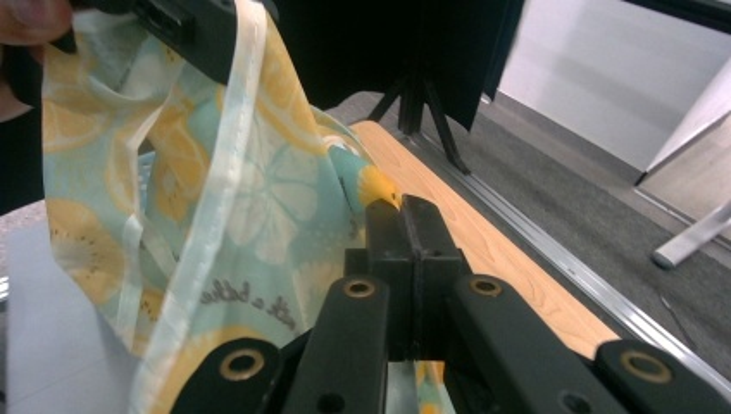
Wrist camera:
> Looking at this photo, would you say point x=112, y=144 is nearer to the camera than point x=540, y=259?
Yep
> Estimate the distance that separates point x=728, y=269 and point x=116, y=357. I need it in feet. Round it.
6
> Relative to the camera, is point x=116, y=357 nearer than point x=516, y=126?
Yep
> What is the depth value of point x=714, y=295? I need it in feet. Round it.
4
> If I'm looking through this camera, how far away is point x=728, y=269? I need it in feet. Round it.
4
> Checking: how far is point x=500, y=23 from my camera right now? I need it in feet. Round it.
4
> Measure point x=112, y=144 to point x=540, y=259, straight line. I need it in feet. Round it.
4
